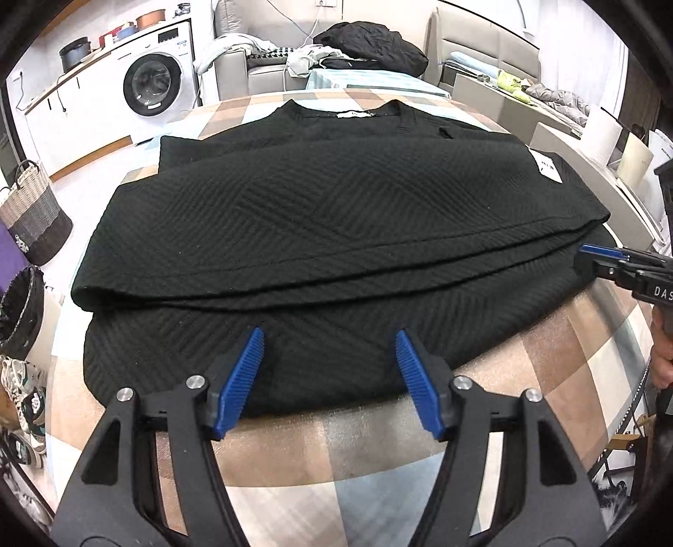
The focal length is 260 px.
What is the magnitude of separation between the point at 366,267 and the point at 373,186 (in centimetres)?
6.9

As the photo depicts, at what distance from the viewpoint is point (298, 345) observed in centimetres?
13.1

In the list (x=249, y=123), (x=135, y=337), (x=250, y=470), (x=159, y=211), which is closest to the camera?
(x=250, y=470)

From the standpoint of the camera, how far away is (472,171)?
21.1 cm

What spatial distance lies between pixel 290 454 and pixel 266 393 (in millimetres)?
32

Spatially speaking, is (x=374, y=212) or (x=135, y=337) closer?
(x=135, y=337)

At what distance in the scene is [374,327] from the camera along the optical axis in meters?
0.14

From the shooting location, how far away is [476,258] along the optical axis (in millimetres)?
174

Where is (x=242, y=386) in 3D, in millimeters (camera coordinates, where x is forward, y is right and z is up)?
(86, -30, -44)

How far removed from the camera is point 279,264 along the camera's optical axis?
0.510 feet

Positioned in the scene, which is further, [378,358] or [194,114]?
[194,114]

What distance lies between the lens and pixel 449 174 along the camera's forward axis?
202 mm

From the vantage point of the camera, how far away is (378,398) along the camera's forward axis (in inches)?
4.55

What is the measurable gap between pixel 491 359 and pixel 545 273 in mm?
109

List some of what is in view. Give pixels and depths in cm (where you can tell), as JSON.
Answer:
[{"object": "woven basket", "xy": [30, 214]}, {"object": "checked table", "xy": [319, 454], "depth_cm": 9.6}, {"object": "black-lined bin", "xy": [21, 311]}, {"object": "washing machine", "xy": [155, 84], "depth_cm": 155.0}, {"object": "black ribbed garment", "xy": [336, 219], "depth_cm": 17.5}]

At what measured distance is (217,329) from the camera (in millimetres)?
133

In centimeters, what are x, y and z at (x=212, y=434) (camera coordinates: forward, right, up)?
(5.8, -3.2, -4.7)

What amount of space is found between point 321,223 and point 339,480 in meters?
0.15
